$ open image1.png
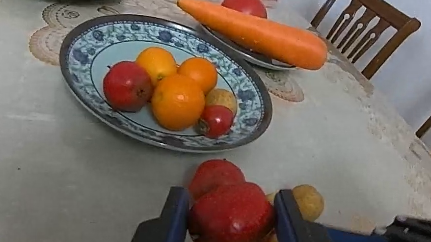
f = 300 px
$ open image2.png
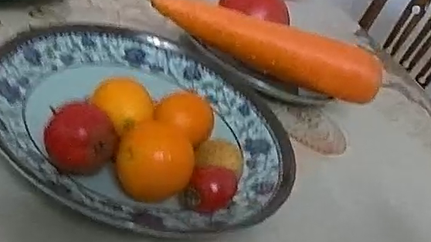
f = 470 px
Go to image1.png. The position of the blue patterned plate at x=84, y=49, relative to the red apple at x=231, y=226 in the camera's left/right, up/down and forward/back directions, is 4.6 inches to the left, 3.7 inches up and 4.5 inches forward.
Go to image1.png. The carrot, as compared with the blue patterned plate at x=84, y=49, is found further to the right in the image.
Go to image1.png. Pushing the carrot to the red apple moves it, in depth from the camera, closer
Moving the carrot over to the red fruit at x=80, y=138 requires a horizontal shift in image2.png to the left.
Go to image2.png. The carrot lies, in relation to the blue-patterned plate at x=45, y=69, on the right side of it in the image.
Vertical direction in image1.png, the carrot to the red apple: down.
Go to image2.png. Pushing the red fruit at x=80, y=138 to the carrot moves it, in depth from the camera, farther
